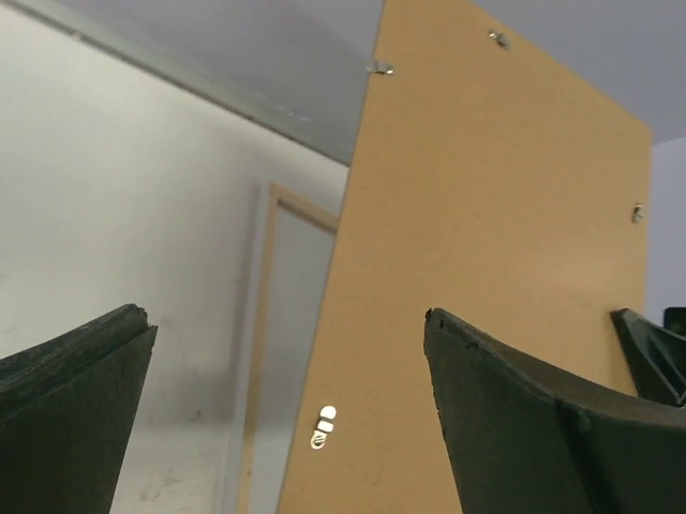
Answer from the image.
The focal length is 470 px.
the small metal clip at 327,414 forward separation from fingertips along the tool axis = 13 mm.
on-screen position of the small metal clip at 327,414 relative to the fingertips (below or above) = Below.
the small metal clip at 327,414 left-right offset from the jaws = Right by 19 mm.
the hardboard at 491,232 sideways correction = Right by 134 mm.
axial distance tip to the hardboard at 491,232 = 136 mm.
